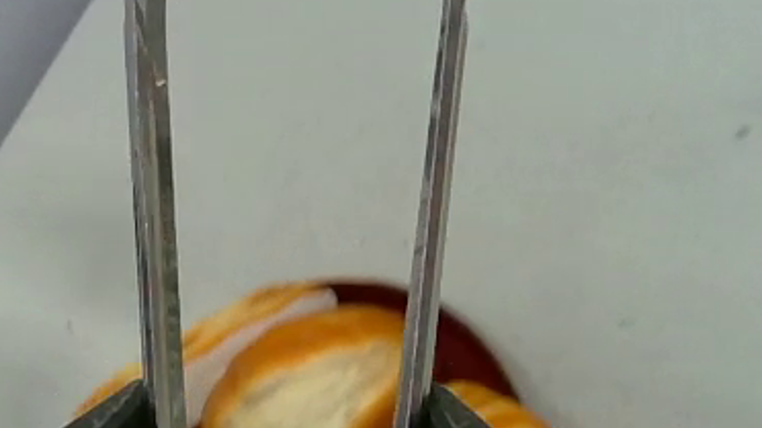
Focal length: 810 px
[request] How far forward is the orange pastry at 506,414, measured from the fingertips along where the gripper points? Measure in cm. Number only.
[reply] 13.9
[request] How far in the gripper's pointing direction does the bread at 302,408 lie beyond the fingertips? Measure in cm. Number only.
[reply] 15.8
[request] The orange pastry at 506,414 left of the gripper?
[reply] No.
